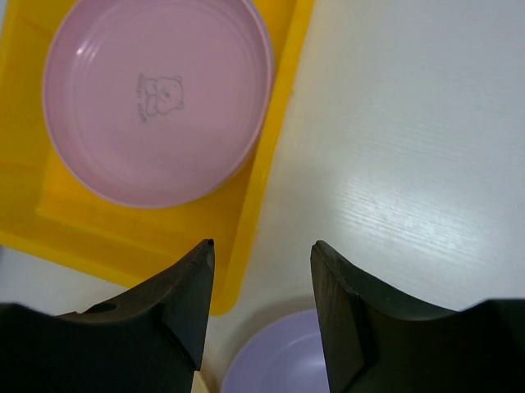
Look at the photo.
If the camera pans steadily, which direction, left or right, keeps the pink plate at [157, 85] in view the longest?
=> Left
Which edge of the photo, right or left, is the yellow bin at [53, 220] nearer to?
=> Left
